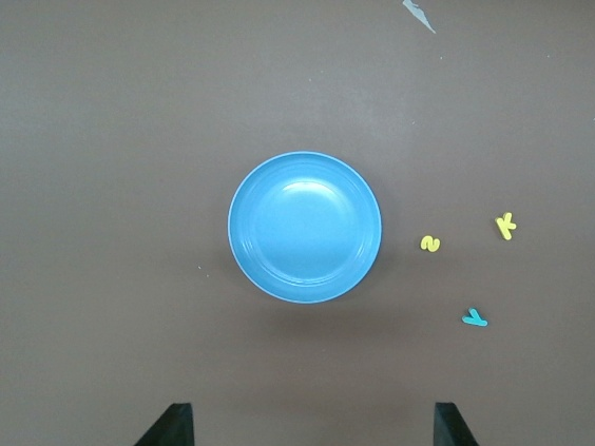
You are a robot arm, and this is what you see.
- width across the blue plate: 7.8 inches
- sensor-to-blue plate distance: 21.5 inches
